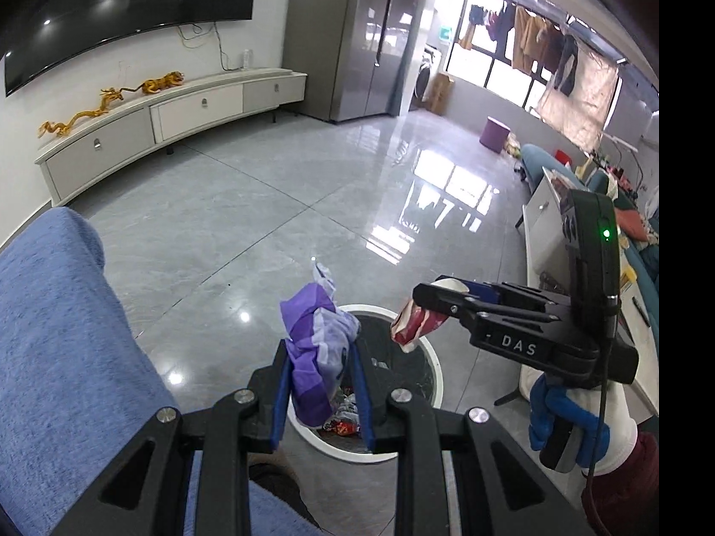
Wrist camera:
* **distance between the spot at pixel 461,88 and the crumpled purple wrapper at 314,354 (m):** 4.05
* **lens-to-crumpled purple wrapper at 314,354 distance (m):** 0.10
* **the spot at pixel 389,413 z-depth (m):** 0.07
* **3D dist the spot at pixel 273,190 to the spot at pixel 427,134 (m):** 1.83
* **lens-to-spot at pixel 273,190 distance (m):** 1.07
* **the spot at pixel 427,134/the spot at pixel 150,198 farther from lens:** spot at pixel 427,134
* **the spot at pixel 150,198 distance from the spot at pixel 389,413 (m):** 1.26
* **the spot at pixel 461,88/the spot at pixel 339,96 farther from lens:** spot at pixel 461,88
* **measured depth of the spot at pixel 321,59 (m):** 1.43
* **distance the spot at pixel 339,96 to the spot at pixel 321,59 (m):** 0.33
